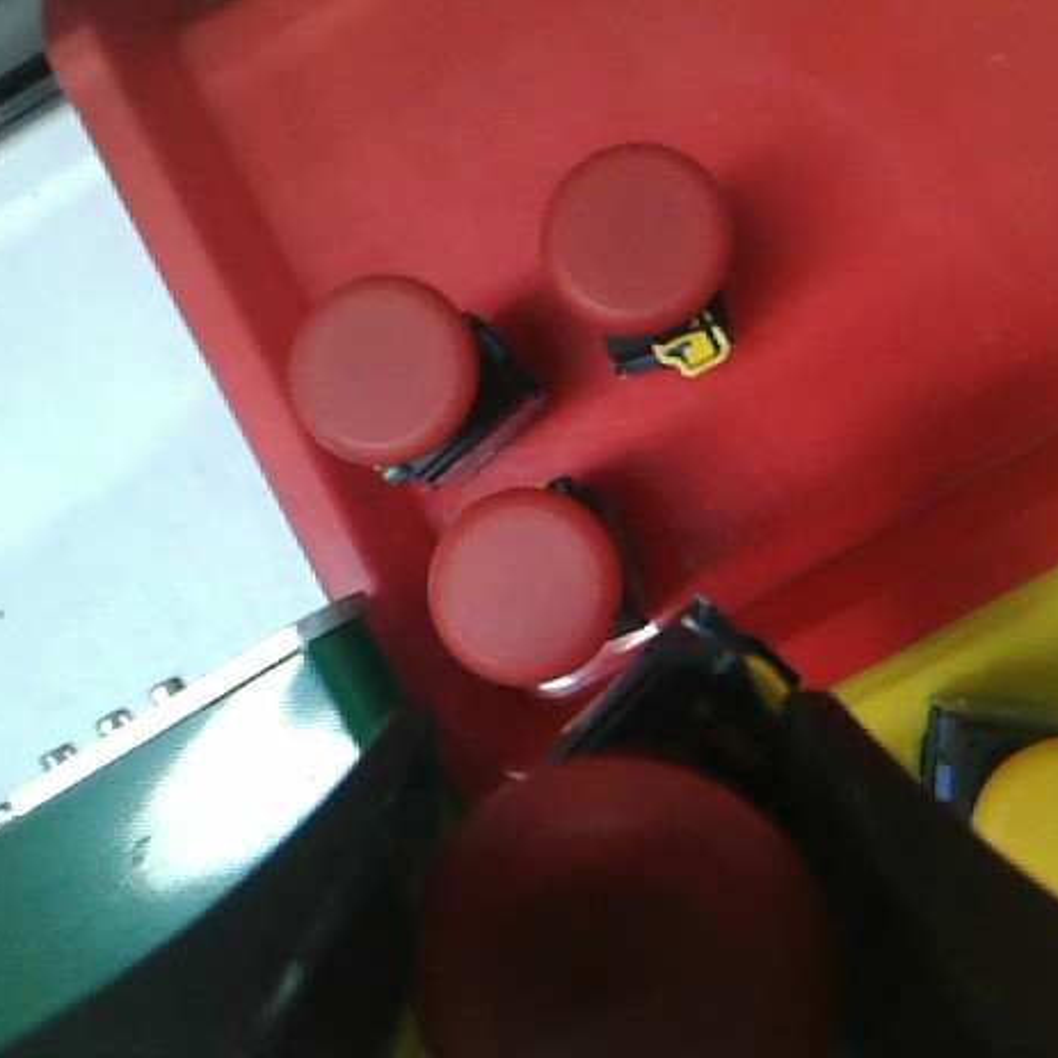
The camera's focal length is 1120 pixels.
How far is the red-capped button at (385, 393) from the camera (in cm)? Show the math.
Actual size ≈ 3.7 cm
Edges: (385, 277), (385, 465)
Size in the image = 465 - 277 = 188 px
Distance = focal length × actual size / size in the image = 1120 × 3.7 / 188 = 22.0 cm
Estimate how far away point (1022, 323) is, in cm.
28.4
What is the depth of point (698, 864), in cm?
8.6
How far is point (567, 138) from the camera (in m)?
0.299
